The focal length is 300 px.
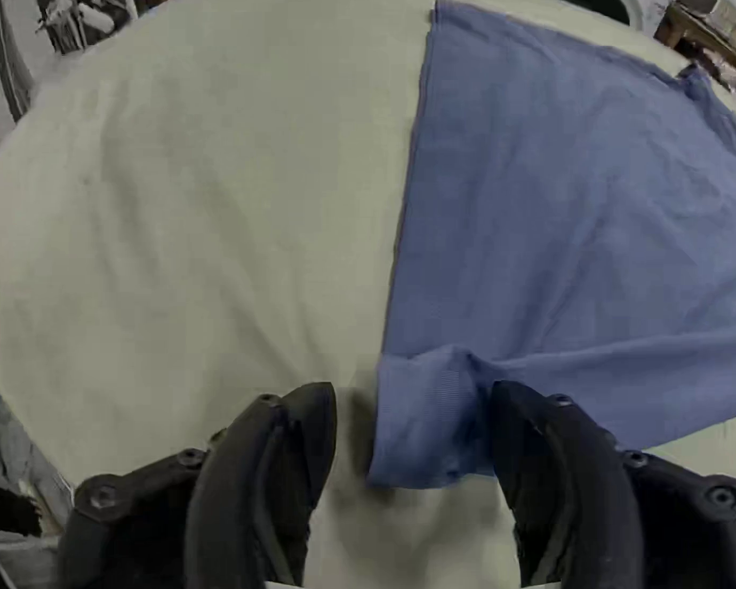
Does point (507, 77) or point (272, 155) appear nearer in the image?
point (272, 155)

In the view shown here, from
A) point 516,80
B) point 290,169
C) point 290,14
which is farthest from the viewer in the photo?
point 290,14

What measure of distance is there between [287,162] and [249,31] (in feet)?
0.645

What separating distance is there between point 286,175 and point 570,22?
498 mm

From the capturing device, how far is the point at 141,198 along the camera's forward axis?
0.463ft

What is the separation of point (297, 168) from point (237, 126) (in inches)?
2.23

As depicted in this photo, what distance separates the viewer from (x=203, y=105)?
6.25 inches

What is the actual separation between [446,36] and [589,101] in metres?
0.134

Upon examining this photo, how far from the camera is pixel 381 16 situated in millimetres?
202

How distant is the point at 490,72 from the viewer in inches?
6.65

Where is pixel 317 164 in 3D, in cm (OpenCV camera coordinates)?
(-2.6, -6.2, 13.8)

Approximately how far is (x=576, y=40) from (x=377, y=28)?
0.256 m

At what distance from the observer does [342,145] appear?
14.1 cm

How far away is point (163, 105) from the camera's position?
163 millimetres

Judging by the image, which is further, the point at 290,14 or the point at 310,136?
the point at 290,14

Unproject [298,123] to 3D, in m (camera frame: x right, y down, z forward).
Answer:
(-0.041, -0.092, 0.147)

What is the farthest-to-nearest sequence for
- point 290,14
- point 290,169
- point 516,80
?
point 290,14
point 516,80
point 290,169

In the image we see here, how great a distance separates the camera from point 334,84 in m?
0.159

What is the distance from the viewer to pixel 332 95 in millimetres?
155

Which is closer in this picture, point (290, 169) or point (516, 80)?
point (290, 169)

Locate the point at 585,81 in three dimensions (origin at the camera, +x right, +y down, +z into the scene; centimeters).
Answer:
(19.2, -18.7, 17.6)

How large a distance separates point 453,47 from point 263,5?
234mm

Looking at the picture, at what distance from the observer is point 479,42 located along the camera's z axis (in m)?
0.187
